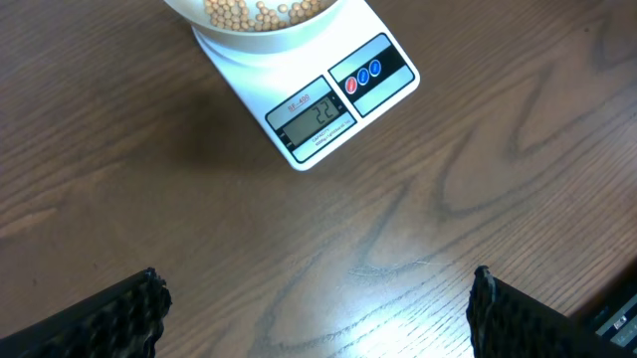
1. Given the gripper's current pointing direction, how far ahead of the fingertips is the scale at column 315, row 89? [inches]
approximately 9.2 inches
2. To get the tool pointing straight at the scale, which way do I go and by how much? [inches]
left 0.2 inches; up 0.6 inches
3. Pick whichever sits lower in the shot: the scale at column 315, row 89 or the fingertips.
the fingertips
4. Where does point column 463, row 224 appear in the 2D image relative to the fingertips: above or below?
above
